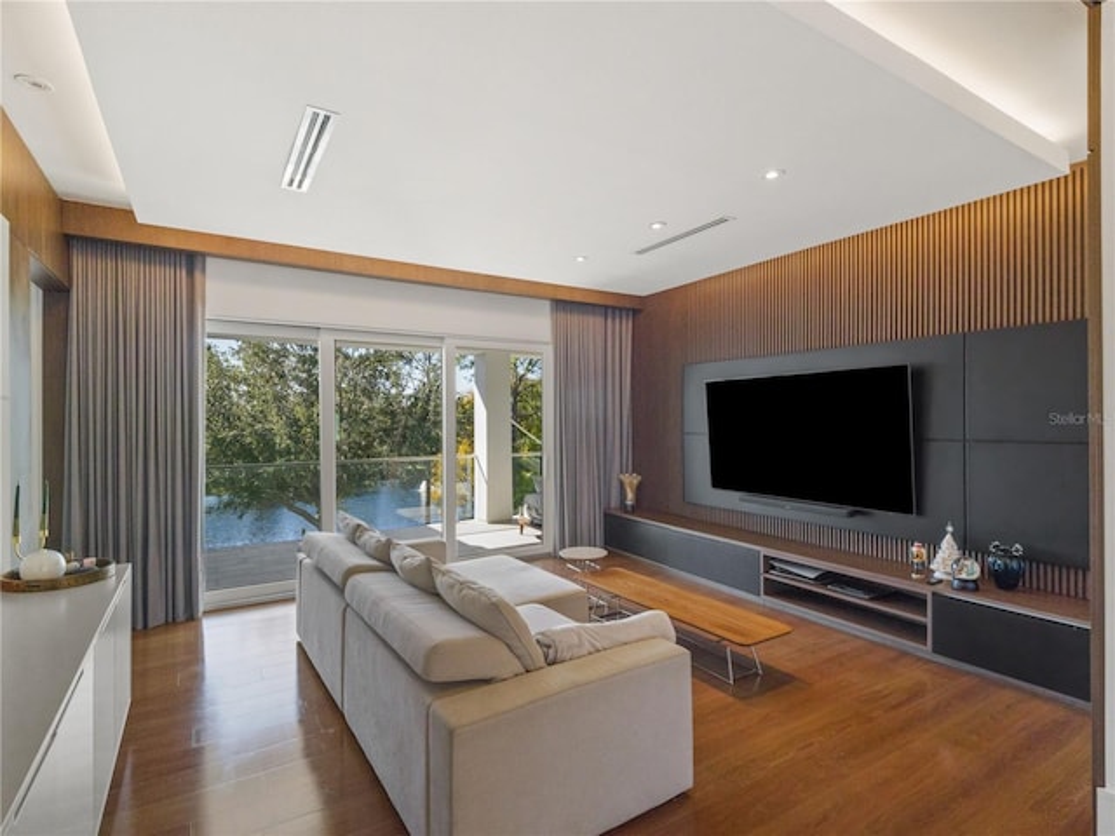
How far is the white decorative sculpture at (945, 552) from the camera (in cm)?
348.6
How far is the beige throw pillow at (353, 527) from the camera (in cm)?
335.7
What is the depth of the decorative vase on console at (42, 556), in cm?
235.5
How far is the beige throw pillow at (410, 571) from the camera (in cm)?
246.1
